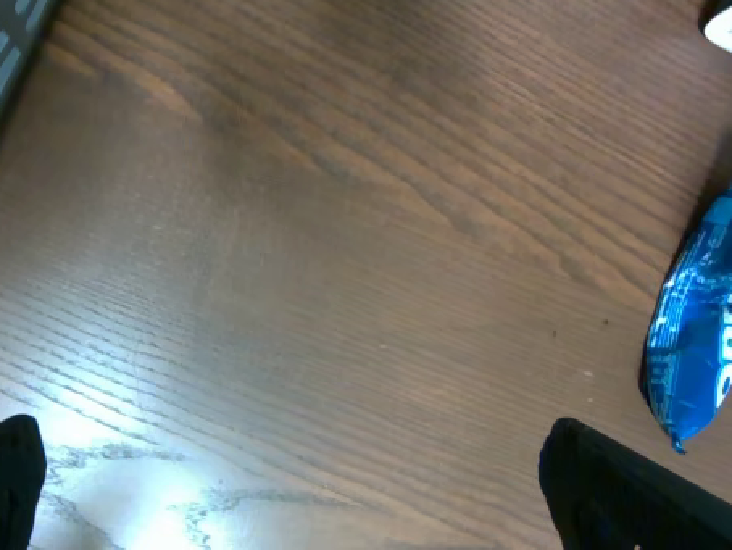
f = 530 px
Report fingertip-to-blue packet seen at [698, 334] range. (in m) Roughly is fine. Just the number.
0.35

